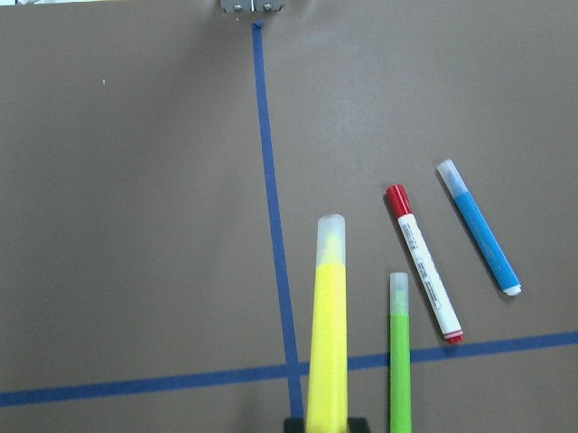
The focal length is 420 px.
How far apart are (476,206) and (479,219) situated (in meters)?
0.01

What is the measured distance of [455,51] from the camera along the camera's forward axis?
1.525 feet

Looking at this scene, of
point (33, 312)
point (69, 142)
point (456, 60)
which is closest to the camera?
point (33, 312)

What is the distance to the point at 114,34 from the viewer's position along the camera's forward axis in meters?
0.45

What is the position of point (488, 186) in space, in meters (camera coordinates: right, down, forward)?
(0.195, -0.028, 0.408)

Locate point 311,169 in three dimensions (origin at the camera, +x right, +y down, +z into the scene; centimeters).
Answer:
(2.1, -4.5, 40.5)

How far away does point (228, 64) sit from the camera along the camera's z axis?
0.44 m

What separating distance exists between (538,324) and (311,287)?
0.659 feet

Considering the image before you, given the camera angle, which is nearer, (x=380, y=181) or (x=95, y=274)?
(x=95, y=274)

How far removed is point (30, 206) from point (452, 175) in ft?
1.29

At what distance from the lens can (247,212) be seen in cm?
38.6

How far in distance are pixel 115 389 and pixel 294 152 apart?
258 mm

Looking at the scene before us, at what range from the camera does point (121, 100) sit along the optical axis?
42.2 centimetres

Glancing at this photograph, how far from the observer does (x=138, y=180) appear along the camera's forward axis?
39.2 cm

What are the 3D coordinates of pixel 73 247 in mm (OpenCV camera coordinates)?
(-190, 29, 367)

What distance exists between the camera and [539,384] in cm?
34.5

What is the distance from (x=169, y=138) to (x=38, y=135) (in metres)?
0.13

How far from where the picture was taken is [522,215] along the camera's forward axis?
0.40 metres

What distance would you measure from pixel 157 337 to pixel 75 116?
23.5 cm

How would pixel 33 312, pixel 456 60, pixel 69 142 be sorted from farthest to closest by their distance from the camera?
1. pixel 456 60
2. pixel 69 142
3. pixel 33 312

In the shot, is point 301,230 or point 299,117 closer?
point 301,230

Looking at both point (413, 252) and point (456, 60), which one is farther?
point (456, 60)

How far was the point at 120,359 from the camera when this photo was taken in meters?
0.34
